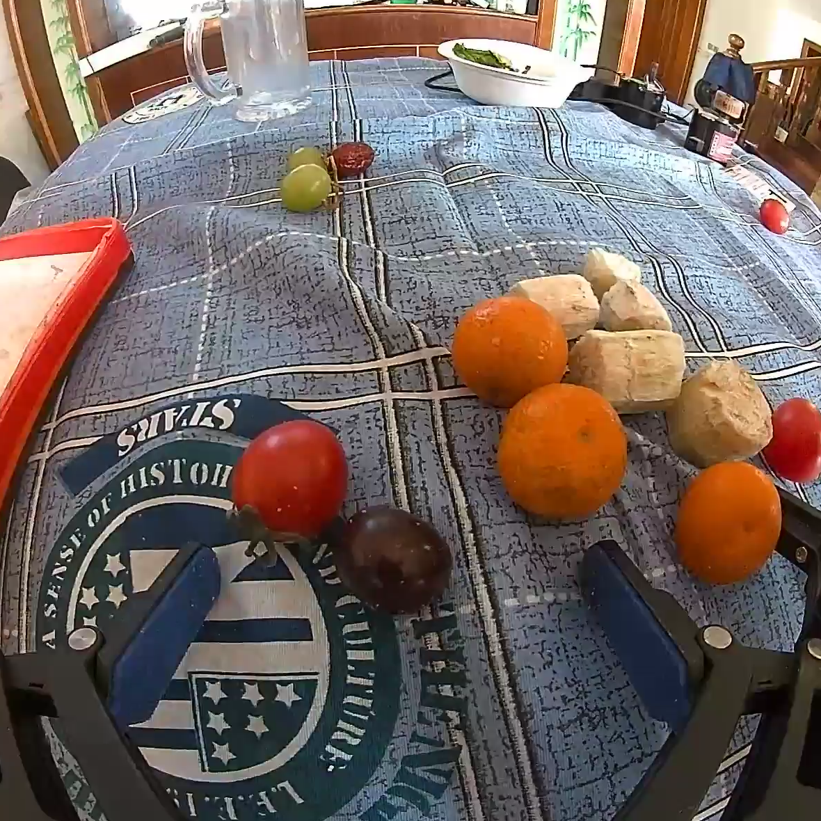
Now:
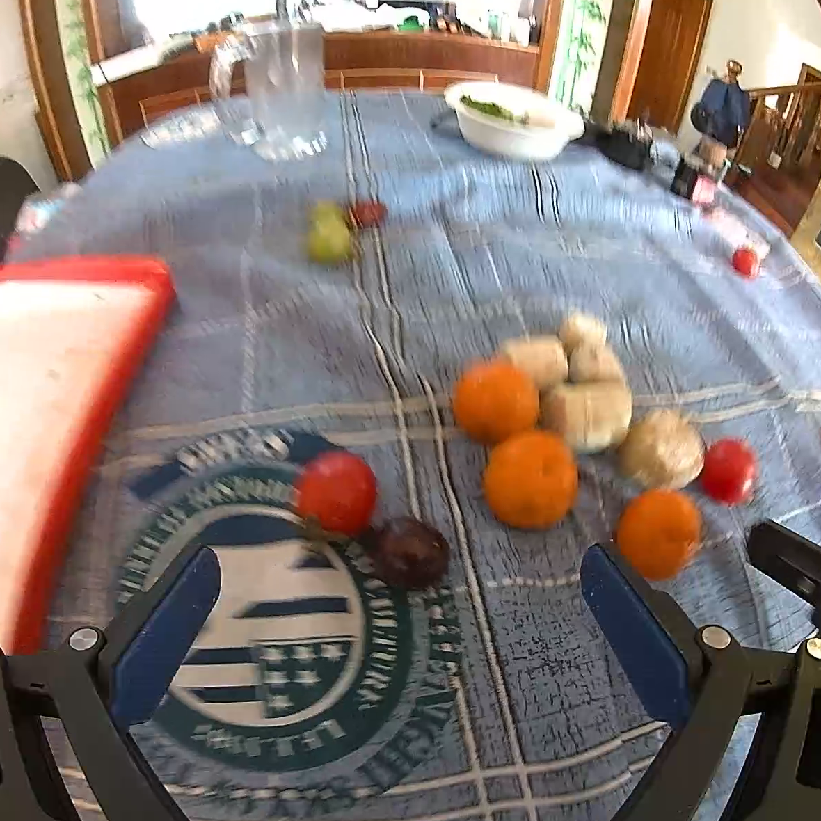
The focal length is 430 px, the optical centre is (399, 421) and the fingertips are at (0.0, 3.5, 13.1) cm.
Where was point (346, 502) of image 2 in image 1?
[300, 488]
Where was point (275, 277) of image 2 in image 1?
[243, 228]
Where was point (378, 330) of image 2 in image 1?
[358, 274]
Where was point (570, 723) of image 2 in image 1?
[615, 791]
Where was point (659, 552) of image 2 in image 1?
[736, 545]
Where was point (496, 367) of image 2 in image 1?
[507, 302]
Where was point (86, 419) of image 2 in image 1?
[13, 398]
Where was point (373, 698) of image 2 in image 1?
[345, 756]
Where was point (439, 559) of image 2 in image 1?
[433, 567]
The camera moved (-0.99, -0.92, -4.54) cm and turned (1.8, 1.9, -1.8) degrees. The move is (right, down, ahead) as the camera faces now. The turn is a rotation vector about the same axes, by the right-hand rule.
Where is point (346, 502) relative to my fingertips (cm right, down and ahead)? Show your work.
Match in image 1: (300, 488)
Lens distortion: small
With the camera's turn undone = (300, 488) rotated by (-1.8, -1.9, 1.8) degrees = (282, 499)
Disparity in x = 282 - 346 = -64 px
Pixels from centre = 282 - 399 = -117 px
Depth = (focal length * move right - pixels from centre * move ahead) / disparity = (430 * (-0.99) - (-117) * (-4.54)) / (-64) = (-425.7 - 531.18) / (-64) = -956.88 / (-64) = 15.0 cm
Right of the camera = (x - centre x) * depth / focal length = (346 - 399) * 15.0 / 430 = -1.8 cm
Down from the camera = (y - centre y) * depth / focal length = (502 - 421) * 15.0 / 430 = 2.8 cm
From the fingertips = (right, down, depth) - fingertips = (-1.8, 2.8, 15.0) - (0.0, 3.5, 13.1) = (-1.8, -0.7, 1.9) cm
If I closed now, would that point be between the fingertips? no
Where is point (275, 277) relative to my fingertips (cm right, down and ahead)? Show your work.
Match in image 1: (243, 228)
Lens distortion: too large to triangulate
Estimated depth ≈ 22.7 cm
Right of the camera ≈ -7.0 cm
Down from the camera ≈ -8.2 cm
From the fingertips = (right, down, depth) - fingertips = (-7.0, -8.2, 22.7) - (0.0, 3.5, 13.1) = (-7.0, -11.7, 9.6) cm
If I closed now, would that point be between the fingertips? no
